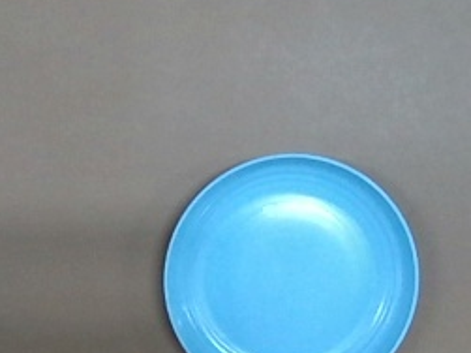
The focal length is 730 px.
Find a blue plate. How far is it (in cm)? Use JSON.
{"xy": [293, 278], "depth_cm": 57.8}
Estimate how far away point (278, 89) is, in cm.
56.3
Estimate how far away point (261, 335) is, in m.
0.58
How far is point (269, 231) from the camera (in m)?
0.57
